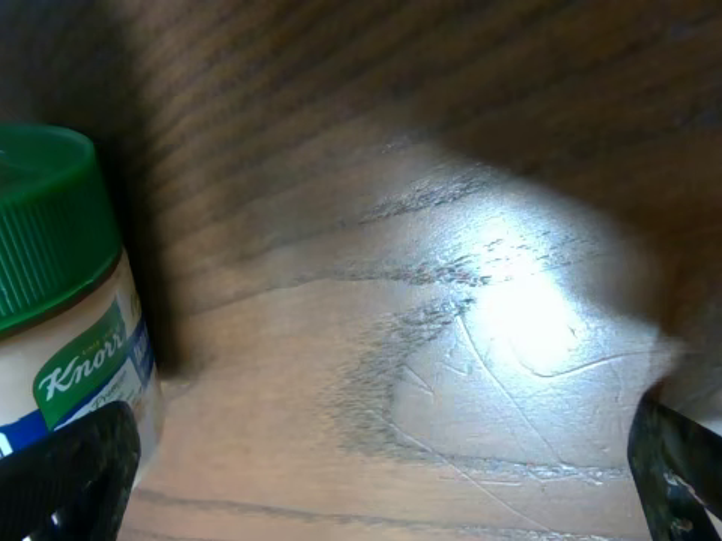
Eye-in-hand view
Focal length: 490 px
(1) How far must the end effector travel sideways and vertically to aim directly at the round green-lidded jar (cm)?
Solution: 6.2 cm left, 2.3 cm up
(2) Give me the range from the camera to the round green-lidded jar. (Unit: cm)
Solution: 8.5 cm
